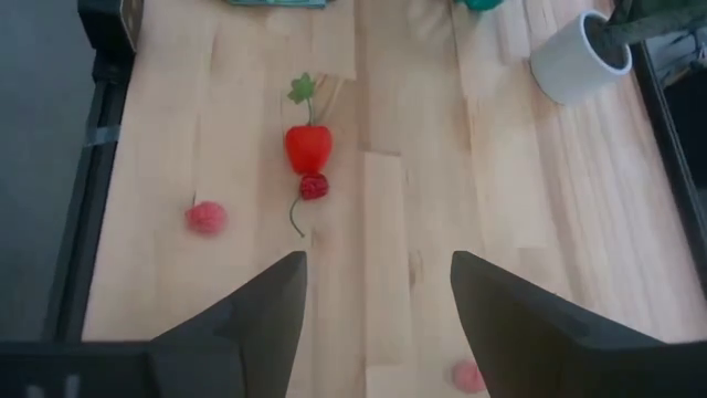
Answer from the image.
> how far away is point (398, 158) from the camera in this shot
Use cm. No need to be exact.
about 36cm
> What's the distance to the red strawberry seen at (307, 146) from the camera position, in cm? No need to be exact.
about 29cm
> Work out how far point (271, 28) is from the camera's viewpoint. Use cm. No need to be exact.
about 35cm
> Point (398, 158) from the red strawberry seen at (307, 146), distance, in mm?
about 107mm
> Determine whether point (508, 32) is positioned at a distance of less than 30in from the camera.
yes
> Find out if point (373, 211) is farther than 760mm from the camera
no
